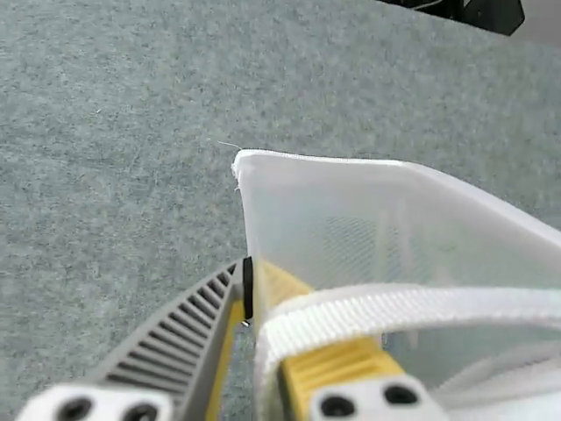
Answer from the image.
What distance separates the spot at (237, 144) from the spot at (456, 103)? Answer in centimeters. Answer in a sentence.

I'd say 25.7 cm.

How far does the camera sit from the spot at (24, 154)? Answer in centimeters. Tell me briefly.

31.9 cm from the camera.

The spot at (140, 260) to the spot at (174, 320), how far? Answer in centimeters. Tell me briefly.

Straight line: 22.3 cm.

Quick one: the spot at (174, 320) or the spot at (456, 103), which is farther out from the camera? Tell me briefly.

The spot at (456, 103), I'd say.

